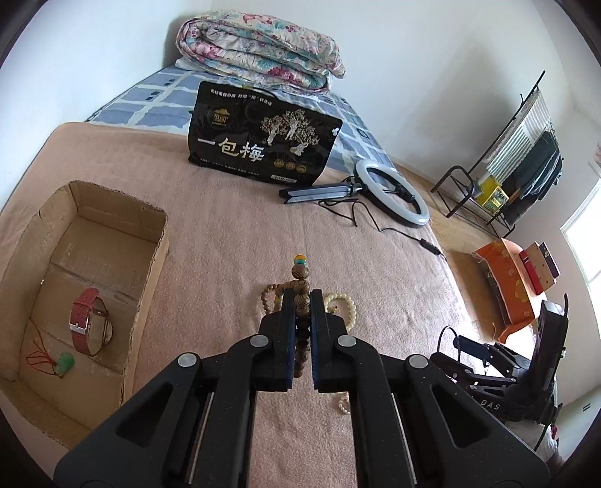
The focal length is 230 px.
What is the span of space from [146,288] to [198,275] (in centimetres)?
8.9

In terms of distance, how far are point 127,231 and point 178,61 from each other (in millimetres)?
890

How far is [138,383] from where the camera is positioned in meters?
0.148

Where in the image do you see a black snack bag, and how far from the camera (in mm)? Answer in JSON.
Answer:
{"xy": [263, 139], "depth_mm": 346}

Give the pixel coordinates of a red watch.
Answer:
[88,319]

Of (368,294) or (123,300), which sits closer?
(123,300)

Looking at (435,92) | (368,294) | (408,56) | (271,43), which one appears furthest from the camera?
(435,92)

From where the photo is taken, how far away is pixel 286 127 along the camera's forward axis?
13.15 inches

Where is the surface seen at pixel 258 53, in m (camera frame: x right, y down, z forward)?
(-0.178, -0.755, 0.721)

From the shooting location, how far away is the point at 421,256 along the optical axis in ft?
1.570

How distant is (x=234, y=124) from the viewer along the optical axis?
1.053ft

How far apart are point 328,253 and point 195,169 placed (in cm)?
26.5

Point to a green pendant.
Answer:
[64, 364]

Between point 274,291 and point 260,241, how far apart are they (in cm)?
8.5

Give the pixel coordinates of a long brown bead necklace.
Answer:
[302, 270]

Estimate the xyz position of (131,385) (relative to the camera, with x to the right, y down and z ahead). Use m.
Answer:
(-0.157, 0.138, 0.136)

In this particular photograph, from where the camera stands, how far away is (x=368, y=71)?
3.956ft

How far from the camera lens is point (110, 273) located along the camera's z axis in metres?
0.193

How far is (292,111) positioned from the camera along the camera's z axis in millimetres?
316

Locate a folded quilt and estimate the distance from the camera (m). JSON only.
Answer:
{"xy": [259, 49], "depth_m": 0.707}

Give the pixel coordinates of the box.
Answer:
(158,263)

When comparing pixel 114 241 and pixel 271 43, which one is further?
pixel 271 43

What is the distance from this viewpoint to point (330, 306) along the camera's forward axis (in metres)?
0.300
